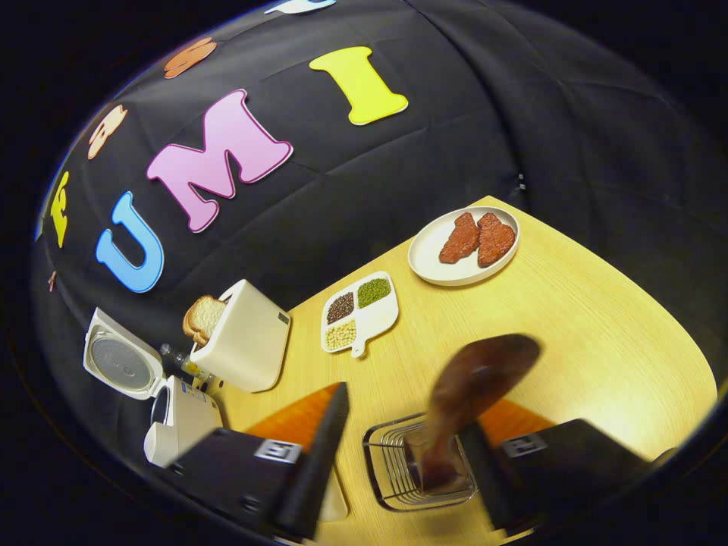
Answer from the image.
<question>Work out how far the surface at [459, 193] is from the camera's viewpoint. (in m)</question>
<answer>0.632 meters</answer>
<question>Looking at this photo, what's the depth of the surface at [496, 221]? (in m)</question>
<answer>0.368 meters</answer>
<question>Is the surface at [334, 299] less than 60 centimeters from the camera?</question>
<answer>yes</answer>
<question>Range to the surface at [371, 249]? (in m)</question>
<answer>0.677 meters</answer>
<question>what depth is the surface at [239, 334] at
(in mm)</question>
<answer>392 millimeters</answer>
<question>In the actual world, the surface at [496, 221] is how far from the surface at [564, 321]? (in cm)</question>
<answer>23.5 centimeters</answer>
